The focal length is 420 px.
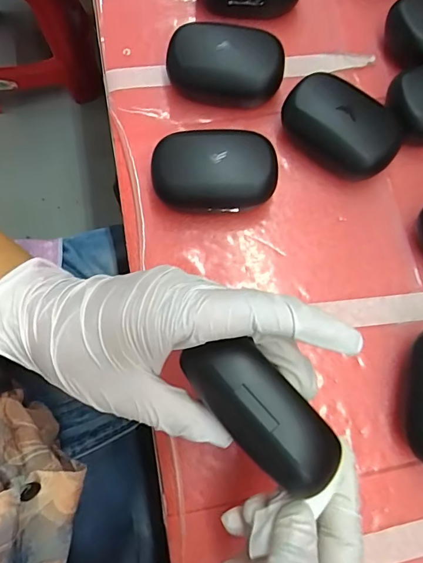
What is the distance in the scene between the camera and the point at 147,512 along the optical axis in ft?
1.217

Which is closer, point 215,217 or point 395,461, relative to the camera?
point 395,461

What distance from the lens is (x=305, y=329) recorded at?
0.167m

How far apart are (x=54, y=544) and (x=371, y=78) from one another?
394 mm

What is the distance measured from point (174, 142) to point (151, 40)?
123 mm

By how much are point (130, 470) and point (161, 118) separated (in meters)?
0.290

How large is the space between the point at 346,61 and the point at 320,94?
76mm

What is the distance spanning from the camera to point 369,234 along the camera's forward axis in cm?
30.8

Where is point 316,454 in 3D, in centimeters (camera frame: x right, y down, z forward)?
(4.4, 7.3, 17.6)

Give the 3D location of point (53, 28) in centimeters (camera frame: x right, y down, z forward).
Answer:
(-38.4, -61.8, 102.6)

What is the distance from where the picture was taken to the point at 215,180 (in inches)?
11.10

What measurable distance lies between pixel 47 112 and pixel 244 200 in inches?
45.93

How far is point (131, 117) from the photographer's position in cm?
33.1

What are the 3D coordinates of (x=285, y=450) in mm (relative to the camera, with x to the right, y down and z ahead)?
(30, 69, 171)

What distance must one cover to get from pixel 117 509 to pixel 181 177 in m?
0.267

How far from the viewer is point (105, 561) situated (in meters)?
0.324

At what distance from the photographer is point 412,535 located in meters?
0.257

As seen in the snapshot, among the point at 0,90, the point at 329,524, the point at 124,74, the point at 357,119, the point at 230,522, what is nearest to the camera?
the point at 329,524

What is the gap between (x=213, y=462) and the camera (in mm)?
269

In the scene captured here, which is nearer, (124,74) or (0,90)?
(124,74)

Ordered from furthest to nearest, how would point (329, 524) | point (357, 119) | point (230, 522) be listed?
point (357, 119) → point (230, 522) → point (329, 524)

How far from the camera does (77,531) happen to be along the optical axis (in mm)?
302

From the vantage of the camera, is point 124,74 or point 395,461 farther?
point 124,74
